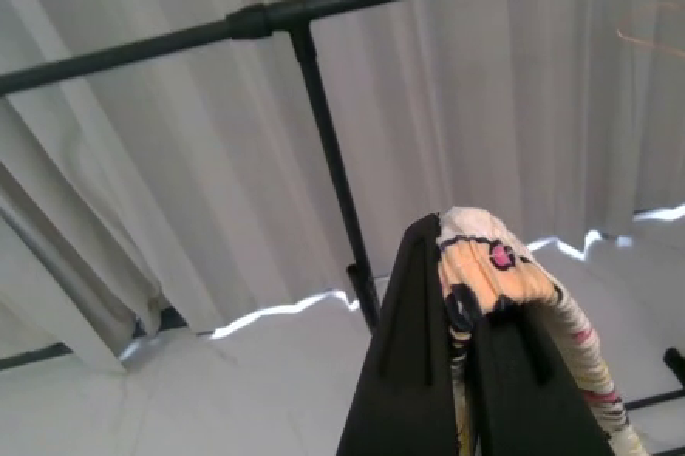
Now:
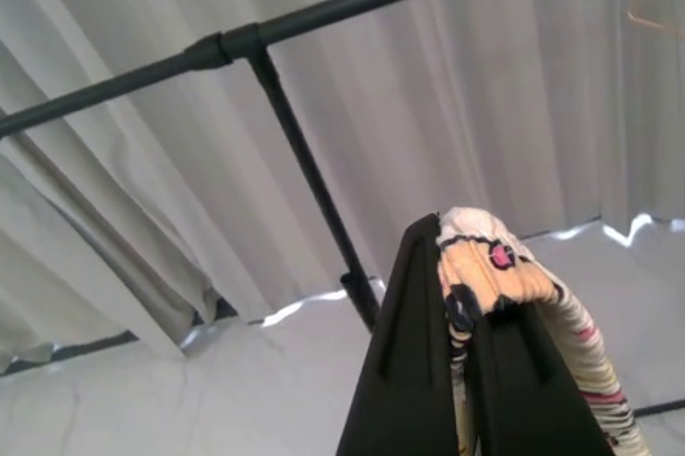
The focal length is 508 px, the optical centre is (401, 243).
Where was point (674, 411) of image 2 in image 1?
[633, 412]
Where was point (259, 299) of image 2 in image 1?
[211, 308]
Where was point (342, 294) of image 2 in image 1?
[299, 306]
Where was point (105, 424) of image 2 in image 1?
[28, 446]
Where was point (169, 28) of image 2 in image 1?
[140, 13]
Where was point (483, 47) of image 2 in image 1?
[457, 60]
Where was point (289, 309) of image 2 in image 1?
[242, 321]
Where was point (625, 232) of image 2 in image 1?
[580, 247]
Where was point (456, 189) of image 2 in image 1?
[422, 202]
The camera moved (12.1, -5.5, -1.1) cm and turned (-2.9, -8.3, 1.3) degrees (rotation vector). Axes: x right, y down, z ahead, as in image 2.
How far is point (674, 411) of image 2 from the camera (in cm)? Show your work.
Same point in image 1: (633, 412)
Lens distortion: small
Corrected for the turn = (633, 412) rotated by (2.9, 8.3, -1.3) degrees = (728, 390)
Disparity in x = 728 - 674 = 54 px
Pixels from centre = 728 - 401 = 327 px
Depth = (focal length * move right - pixels from centre * move ahead) / disparity = (508 * 12.1 - 327 * (-1.1)) / 54 = (6146.8 - (-359.7)) / 54 = 6506.5 / 54 = 120.5 cm
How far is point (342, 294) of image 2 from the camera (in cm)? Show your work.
Same point in image 1: (299, 306)
Lens distortion: small
Corrected for the turn = (299, 306) rotated by (2.9, 8.3, -1.3) degrees = (375, 281)
Disparity in x = 375 - 342 = 33 px
Pixels from centre = 375 - 401 = -26 px
Depth = (focal length * move right - pixels from centre * move ahead) / disparity = (508 * 12.1 - (-26) * (-1.1)) / 33 = (6146.8 - 28.6) / 33 = 6118.2 / 33 = 185.4 cm
